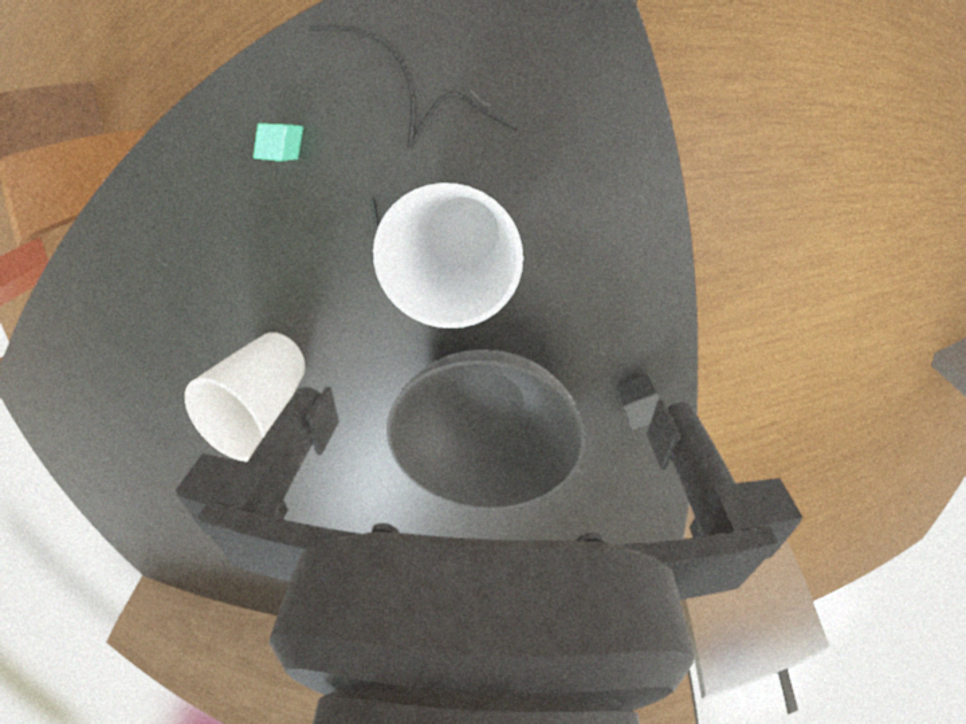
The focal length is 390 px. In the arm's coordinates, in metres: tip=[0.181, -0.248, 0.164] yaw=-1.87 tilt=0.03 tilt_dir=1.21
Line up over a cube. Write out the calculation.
Cube: at (639, 401)
Spot straight below the gripper: (504, 271)
Error right in the image ≈ 0.124 m
Error up in the image ≈ -0.118 m
Image right, in the arm's axes = (cos(yaw), sin(yaw)) = (cos(-1.87), sin(-1.87)) = (-0.295, -0.956)
Image up, in the arm's axes = (-sin(yaw), cos(yaw)) = (0.956, -0.295)
Move = error right · image right + error up · image up = 0.124 · (-0.295, -0.956) + (-0.118) · (0.956, -0.295) = (-0.149, -0.084) m
New position = tip + move = (0.181, -0.248) + (-0.149, -0.084) = (0.032, -0.332) m
Length of the move = √((-0.149)² + (-0.084)²) = 0.171 m
Already lined up (within 0.02 m)? 0.171 ≥ 0.02, so no
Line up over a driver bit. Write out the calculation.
Driver bit: at (374, 215)
Spot straight below the gripper: (504, 271)
Error right in the image ≈ -0.105 m
Error up in the image ≈ 0.028 m
Image right, in the arm's axes = (cos(yaw), sin(yaw)) = (cos(-1.87), sin(-1.87)) = (-0.295, -0.956)
Image up, in the arm's axes = (-sin(yaw), cos(yaw)) = (0.956, -0.295)
Move = error right · image right + error up · image up = -0.105 · (-0.295, -0.956) + 0.028 · (0.956, -0.295) = (0.058, 0.092) m
New position = tip + move = (0.181, -0.248) + (0.058, 0.092) = (0.239, -0.156) m
Length of the move = √(0.058² + 0.092²) = 0.109 m
Already lined up (within 0.02 m)? 0.109 ≥ 0.02, so no
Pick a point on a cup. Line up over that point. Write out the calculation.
Cup: at (447, 255)
Spot straight below the gripper: (504, 271)
Error right in the image ≈ -0.047 m
Error up in the image ≈ -0.005 m, ignoring height (the point only appears above the landing spot because of the viewpoint)
Image right, in the arm's axes = (cos(yaw), sin(yaw)) = (cos(-1.87), sin(-1.87)) = (-0.295, -0.956)
Image up, in the arm's axes = (-sin(yaw), cos(yaw)) = (0.956, -0.295)
Move = error right · image right + error up · image up = -0.047 · (-0.295, -0.956) + (-0.005) · (0.956, -0.295) = (0.009, 0.046) m
New position = tip + move = (0.181, -0.248) + (0.009, 0.046) = (0.190, -0.202) m
Length of the move = √(0.009² + 0.046²) = 0.047 m
Already lined up (within 0.02 m)? 0.047 ≥ 0.02, so no
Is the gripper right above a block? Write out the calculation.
Block: at (278, 142)
Spot straight below the gripper: (504, 271)
Error right in the image ≈ -0.174 m
Error up in the image ≈ 0.097 m
Image right, in the arm's axes = (cos(yaw), sin(yaw)) = (cos(-1.87), sin(-1.87)) = (-0.295, -0.956)
Image up, in the arm's axes = (-sin(yaw), cos(yaw)) = (0.956, -0.295)
Move = error right · image right + error up · image up = -0.174 · (-0.295, -0.956) + 0.097 · (0.956, -0.295) = (0.144, 0.138) m
New position = tip + move = (0.181, -0.248) + (0.144, 0.138) = (0.325, -0.110) m
Length of the move = √(0.144² + 0.138²) = 0.199 m
Lined up (within 0.02 m)? 0.199 ≥ 0.02, so no
